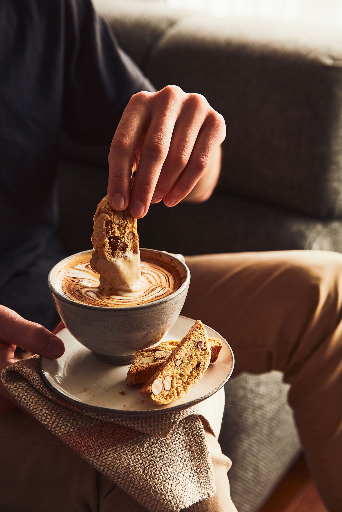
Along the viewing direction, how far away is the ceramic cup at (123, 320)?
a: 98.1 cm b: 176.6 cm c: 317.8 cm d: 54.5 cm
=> d
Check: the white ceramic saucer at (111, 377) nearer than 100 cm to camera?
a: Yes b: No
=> a
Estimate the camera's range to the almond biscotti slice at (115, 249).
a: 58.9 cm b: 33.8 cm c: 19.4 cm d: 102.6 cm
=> a
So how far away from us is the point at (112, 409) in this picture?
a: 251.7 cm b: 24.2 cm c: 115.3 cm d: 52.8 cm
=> d
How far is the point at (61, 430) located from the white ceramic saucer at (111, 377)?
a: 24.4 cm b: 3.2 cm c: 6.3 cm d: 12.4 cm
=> c
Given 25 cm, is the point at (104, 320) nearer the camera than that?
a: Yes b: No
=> b
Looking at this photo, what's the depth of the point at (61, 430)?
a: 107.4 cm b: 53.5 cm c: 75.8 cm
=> b
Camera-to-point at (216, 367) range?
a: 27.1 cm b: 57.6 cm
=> b
